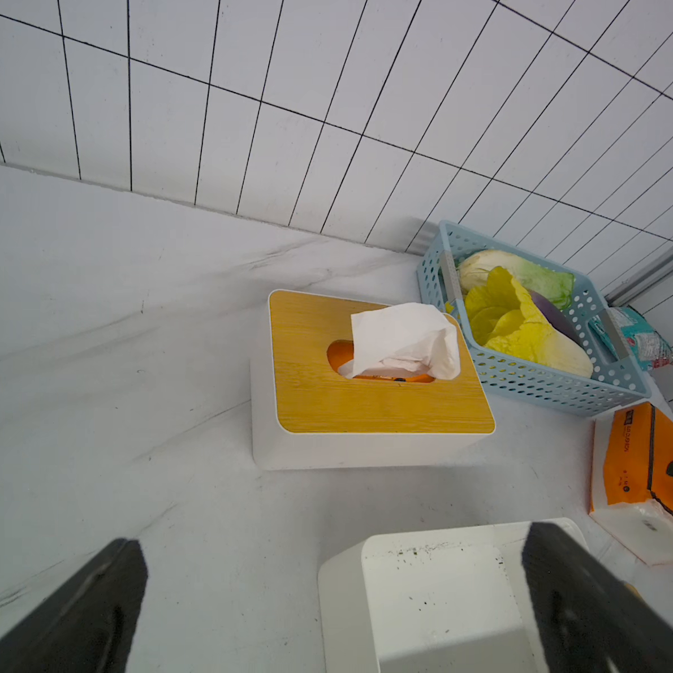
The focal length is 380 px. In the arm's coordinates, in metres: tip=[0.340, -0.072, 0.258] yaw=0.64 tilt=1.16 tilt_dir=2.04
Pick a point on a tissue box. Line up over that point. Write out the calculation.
Tissue box: at (350, 408)
Going straight down, the gripper lands at: (188, 614)
Error right in the picture ≈ 0.090 m
Error up in the picture ≈ 0.125 m
Picture right, in the arm's axes = (cos(yaw), sin(yaw)) = (cos(0.64), sin(0.64)) = (0.802, 0.597)
Picture up, in the arm's axes = (-sin(yaw), cos(yaw)) = (-0.597, 0.802)
Move = error right × picture right + error up × picture up = 0.090 × (0.802, 0.597) + 0.125 × (-0.597, 0.802) = (-0.002, 0.154) m
Target = tip + move = (0.340, -0.072) + (-0.002, 0.154) = (0.338, 0.082) m
Length of the move = √((-0.002)² + 0.154²) = 0.154 m
Lined up to begin with (within 0.02 m)? 0.154 ≥ 0.02, so no
